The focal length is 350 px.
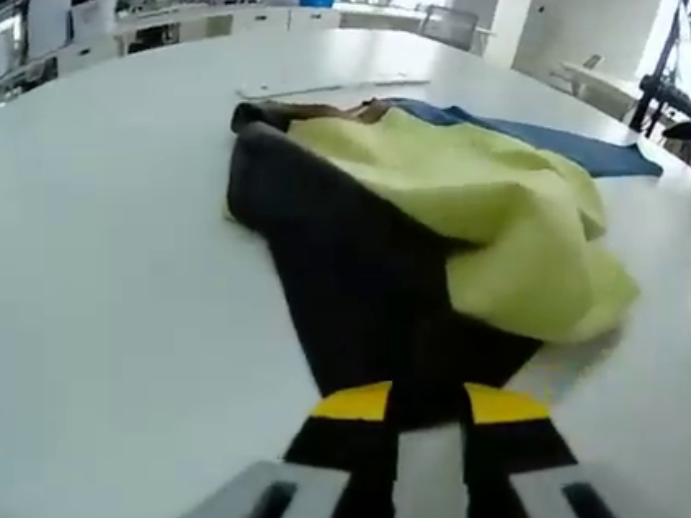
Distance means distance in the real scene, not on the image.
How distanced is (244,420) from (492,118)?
0.42m

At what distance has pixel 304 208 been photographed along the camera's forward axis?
0.18 metres

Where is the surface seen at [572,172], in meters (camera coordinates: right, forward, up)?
(0.164, 0.207, 0.064)

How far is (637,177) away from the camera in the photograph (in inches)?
12.61

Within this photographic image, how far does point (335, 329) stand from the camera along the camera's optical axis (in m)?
0.14

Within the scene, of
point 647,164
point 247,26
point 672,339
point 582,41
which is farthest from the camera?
point 582,41

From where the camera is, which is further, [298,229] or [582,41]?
[582,41]

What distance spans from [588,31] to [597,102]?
2.72 m

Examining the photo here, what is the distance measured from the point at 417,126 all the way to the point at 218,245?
223mm

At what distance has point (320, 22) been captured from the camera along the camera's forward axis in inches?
80.07

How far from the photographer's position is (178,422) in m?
0.11

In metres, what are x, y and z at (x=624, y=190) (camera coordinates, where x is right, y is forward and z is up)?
(0.305, 0.282, 0.075)

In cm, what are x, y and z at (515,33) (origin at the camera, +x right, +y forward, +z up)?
(214.2, 351.0, 309.6)

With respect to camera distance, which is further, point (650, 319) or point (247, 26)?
point (247, 26)

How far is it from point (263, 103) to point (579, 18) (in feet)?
17.31

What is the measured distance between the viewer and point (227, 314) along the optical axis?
0.15m

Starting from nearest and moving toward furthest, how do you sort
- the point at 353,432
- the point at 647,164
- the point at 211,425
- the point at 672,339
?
the point at 353,432, the point at 211,425, the point at 672,339, the point at 647,164

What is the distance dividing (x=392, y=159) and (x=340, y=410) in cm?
20.2

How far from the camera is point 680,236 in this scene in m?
0.23

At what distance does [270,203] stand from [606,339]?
0.666ft

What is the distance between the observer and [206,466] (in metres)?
0.10

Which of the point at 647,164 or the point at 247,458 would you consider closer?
the point at 247,458

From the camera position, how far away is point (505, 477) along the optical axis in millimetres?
61
